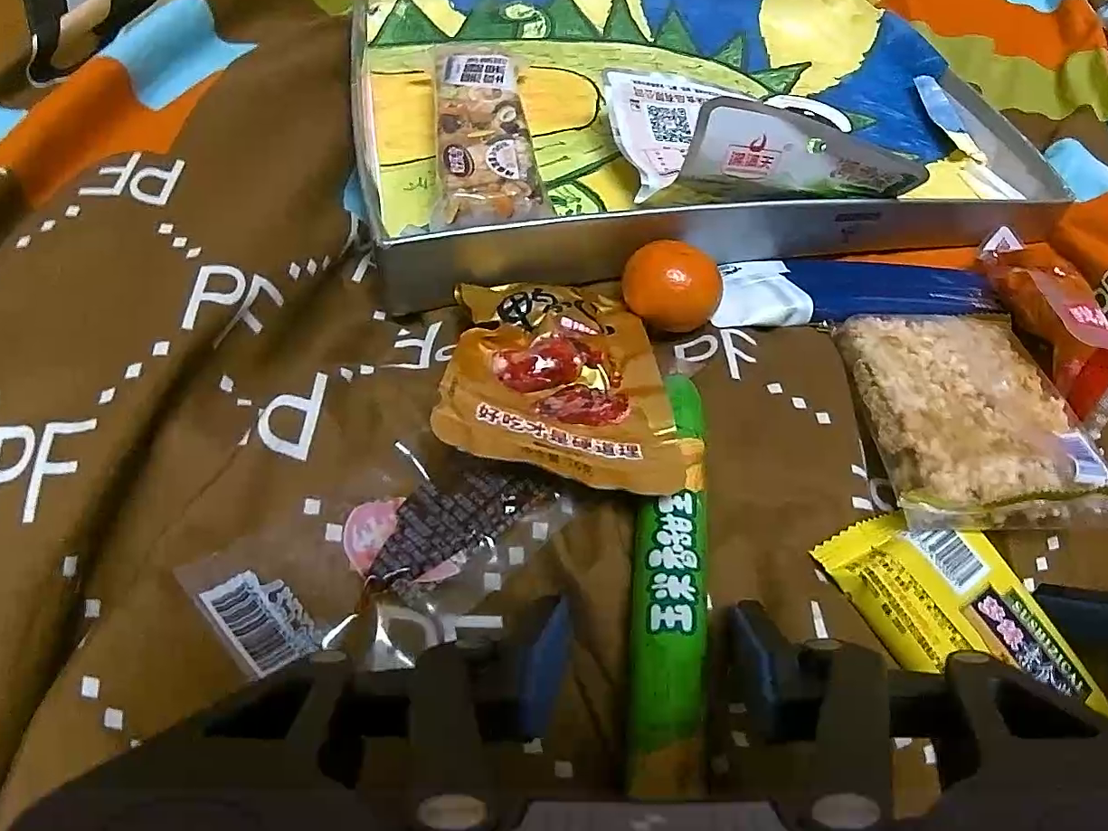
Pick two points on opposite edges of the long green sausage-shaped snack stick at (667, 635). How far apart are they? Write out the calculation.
Actual span ≈ 1.7 cm
Endpoints: (630, 635), (705, 636)
Span in pixels = sqrt((705 - 630)^2 + (636 - 635)^2) = 75 px
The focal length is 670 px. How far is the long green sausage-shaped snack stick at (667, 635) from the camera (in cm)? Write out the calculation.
Depth = focal length * actual span / span in pixels = 670 * 1.7 / 75 = 15.2 cm
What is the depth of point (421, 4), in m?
0.32
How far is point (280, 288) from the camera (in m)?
0.17
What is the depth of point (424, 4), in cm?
31.8
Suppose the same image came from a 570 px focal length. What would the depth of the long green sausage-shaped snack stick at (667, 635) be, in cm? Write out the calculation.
Depth = focal length * actual span / span in pixels = 570 * 1.7 / 75 = 12.9 cm
